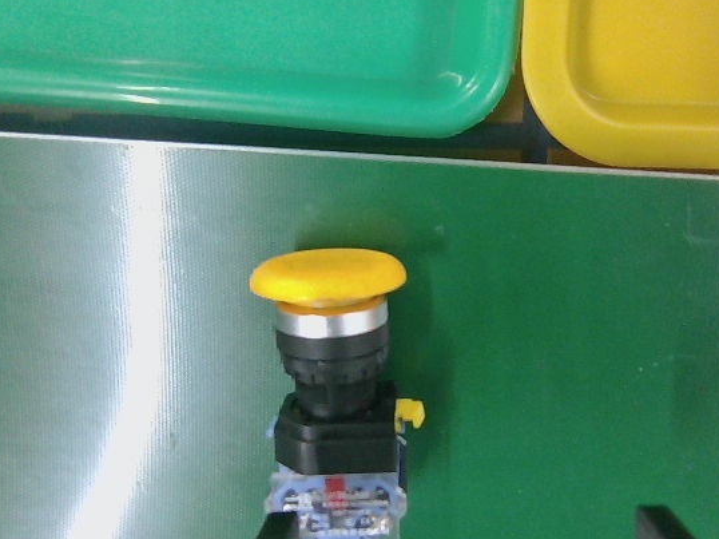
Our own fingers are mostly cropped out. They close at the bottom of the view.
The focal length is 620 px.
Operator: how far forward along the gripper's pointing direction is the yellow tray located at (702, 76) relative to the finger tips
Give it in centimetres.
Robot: ~9 cm.
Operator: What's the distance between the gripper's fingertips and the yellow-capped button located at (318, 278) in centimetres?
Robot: ~7 cm.
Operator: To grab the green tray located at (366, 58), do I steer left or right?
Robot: Left.
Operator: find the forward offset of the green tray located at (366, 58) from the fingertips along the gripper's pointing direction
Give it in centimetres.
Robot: ~8 cm.
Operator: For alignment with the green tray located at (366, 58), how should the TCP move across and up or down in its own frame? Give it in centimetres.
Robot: Left: 3 cm, then up: 14 cm.
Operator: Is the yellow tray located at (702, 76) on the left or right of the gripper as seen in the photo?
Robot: Right.
